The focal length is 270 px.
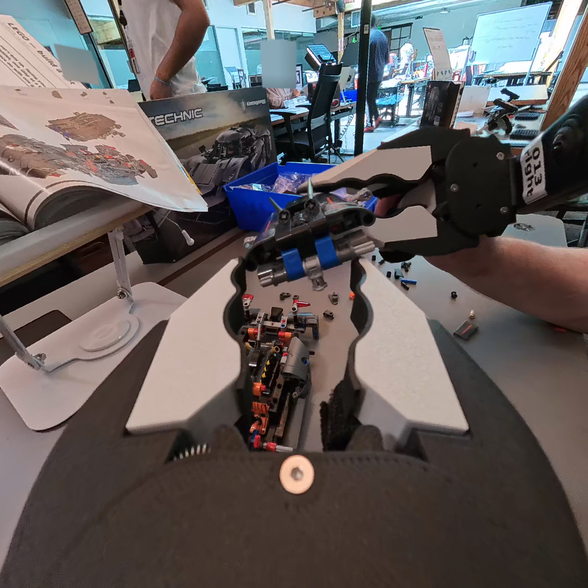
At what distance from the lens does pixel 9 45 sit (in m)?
0.336

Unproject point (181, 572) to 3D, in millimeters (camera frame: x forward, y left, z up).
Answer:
(41, 16, -40)

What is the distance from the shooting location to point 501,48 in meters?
3.850

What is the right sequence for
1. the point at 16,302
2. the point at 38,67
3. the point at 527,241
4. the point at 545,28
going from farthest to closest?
the point at 545,28 → the point at 16,302 → the point at 38,67 → the point at 527,241

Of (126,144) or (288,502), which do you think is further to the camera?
(126,144)

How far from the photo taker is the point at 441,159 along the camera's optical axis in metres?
0.197

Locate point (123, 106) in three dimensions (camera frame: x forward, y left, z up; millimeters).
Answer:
(403, 254, 283)

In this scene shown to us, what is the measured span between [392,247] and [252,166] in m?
0.548

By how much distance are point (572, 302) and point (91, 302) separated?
26.63 inches

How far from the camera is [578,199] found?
43.2cm

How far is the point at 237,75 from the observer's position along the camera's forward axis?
476.3cm

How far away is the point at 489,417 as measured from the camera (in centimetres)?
6.2

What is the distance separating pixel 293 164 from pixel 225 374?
0.706 metres

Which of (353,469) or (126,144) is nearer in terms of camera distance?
(353,469)

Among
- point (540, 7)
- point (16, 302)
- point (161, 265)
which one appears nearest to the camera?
point (161, 265)

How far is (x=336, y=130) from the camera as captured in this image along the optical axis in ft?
11.545

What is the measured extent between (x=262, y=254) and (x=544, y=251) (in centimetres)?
33.0

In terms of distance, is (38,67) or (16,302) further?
(16,302)

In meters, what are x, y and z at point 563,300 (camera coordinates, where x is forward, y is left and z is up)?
(0.302, -0.306, -0.006)

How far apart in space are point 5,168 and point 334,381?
1.188 ft

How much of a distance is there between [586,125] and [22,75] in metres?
0.548

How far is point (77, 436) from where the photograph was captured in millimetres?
61

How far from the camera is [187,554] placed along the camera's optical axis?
4.2 cm
